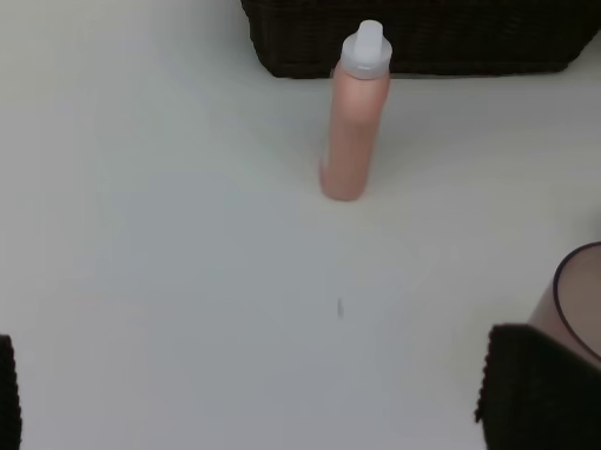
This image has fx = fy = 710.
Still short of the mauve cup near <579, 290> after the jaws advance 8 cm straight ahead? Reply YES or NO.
YES

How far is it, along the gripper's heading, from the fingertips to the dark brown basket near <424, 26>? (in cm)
Something like 39.3 cm.

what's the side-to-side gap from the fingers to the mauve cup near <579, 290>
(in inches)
That's 6.1 in to the right.

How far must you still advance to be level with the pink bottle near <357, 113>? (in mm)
Close to 286 mm.

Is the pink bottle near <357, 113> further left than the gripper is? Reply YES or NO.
NO

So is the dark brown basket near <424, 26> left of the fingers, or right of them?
Hmm, right.

